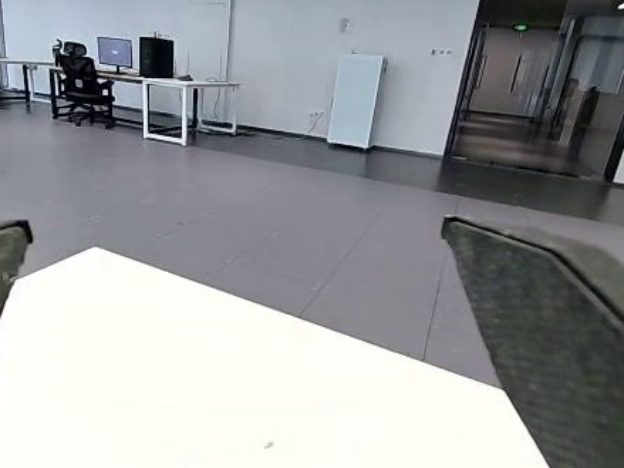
camera range to the spot at pixel (66, 269): 54.1 centimetres
camera range to the spot at pixel (186, 410): 35.4 centimetres
camera range to the spot at pixel (299, 458): 32.9 centimetres
camera range to the spot at pixel (324, 426): 36.2 centimetres
camera range to the spot at pixel (447, 389): 42.5 centimetres
camera range to the spot at pixel (108, 312): 46.8 centimetres
depth of the spot at pixel (280, 433): 34.8 centimetres
